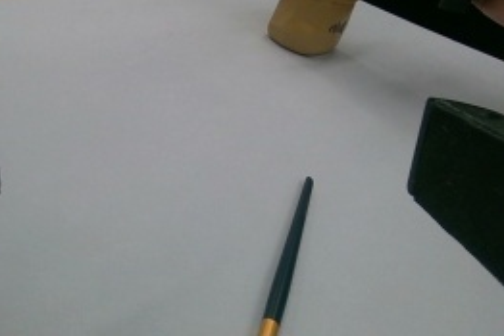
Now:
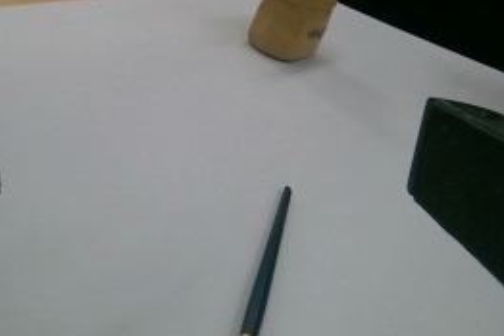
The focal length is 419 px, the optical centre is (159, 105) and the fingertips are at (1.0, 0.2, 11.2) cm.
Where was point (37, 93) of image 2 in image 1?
[53, 81]
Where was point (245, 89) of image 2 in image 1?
[265, 82]
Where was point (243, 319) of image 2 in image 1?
[264, 309]
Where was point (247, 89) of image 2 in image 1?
[267, 82]
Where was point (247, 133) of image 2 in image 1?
[266, 125]
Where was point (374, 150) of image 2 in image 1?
[395, 145]
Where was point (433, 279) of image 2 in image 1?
[454, 274]
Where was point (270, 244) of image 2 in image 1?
[291, 234]
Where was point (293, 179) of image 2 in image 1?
[313, 171]
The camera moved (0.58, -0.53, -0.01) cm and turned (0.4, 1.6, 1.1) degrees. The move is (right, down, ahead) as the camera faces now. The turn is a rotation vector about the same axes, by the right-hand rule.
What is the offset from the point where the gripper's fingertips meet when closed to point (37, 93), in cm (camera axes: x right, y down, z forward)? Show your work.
Match in image 1: (53, 81)
Lens distortion: small
Without the rotation = (53, 81) rotated by (-0.4, -1.6, -1.1) degrees = (40, 86)
Parallax in y = 86 - 93 = -7 px, too small to triangulate
Estimated depth ≈ 30.6 cm
Right of the camera = (x - centre x) · depth / focal length = (37 - 159) · 30.6 / 419 = -8.9 cm
Down from the camera = (y - centre y) · depth / focal length = (93 - 105) · 30.6 / 419 = -0.9 cm
Offset = (right, down, depth) - fingertips = (-8.9, -0.9, 30.6) - (1.0, 0.2, 11.2) = (-9.9, -1.1, 19.4) cm
Between the fingers? no
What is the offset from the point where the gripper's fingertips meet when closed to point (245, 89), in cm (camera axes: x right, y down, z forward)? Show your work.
Match in image 1: (265, 82)
Lens distortion: small
Without the rotation = (265, 82) rotated by (-0.4, -1.6, -1.1) degrees = (252, 83)
Parallax in x = 252 - 245 = 7 px, too small to triangulate
Estimated depth ≈ 37.2 cm
Right of the camera = (x - centre x) · depth / focal length = (245 - 159) · 37.2 / 419 = 7.6 cm
Down from the camera = (y - centre y) · depth / focal length = (89 - 105) · 37.2 / 419 = -1.4 cm
Offset = (right, down, depth) - fingertips = (7.6, -1.4, 37.2) - (1.0, 0.2, 11.2) = (6.6, -1.6, 26.0) cm
Between the fingers? no
